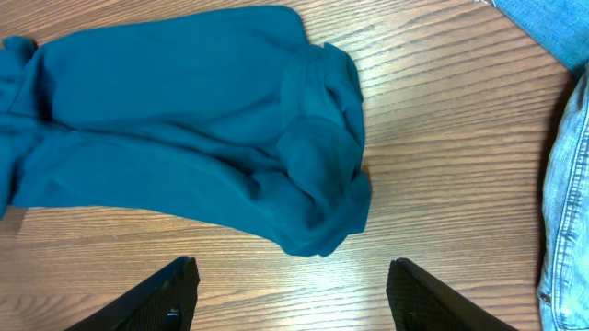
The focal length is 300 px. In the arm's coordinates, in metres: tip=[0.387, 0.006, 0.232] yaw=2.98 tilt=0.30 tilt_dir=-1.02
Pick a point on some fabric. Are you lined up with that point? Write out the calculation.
Fabric: at (185, 116)
Spot straight below the gripper: (334, 159)
Error right in the image ≈ -0.177 m
Error up in the image ≈ 0.036 m
Image right, in the arm's axes = (cos(yaw), sin(yaw)) = (cos(2.98), sin(2.98)) = (-0.987, 0.161)
Image up, in the arm's axes = (-sin(yaw), cos(yaw)) = (-0.161, -0.987)
Move = error right × image right + error up × image up = -0.177 × (-0.987, 0.161) + 0.036 × (-0.161, -0.987) = (0.169, -0.064) m
New position = tip + move = (0.387, 0.006) + (0.169, -0.064) = (0.556, -0.058) m
Length of the move = √(0.169² + (-0.064)²) = 0.181 m
Lined up (within 0.02 m)? 0.181 ≥ 0.02, so no
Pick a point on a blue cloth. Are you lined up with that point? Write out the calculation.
Blue cloth: at (563, 289)
Spot straight below the gripper: (334, 159)
Error right in the image ≈ 0.217 m
Error up in the image ≈ -0.116 m
Image right, in the arm's axes = (cos(yaw), sin(yaw)) = (cos(2.98), sin(2.98)) = (-0.987, 0.161)
Image up, in the arm's axes = (-sin(yaw), cos(yaw)) = (-0.161, -0.987)
Move = error right × image right + error up × image up = 0.217 × (-0.987, 0.161) + (-0.116) × (-0.161, -0.987) = (-0.196, 0.149) m
New position = tip + move = (0.387, 0.006) + (-0.196, 0.149) = (0.191, 0.155) m
Length of the move = √((-0.196)² + 0.149²) = 0.246 m
Lined up (within 0.02 m)? 0.246 ≥ 0.02, so no
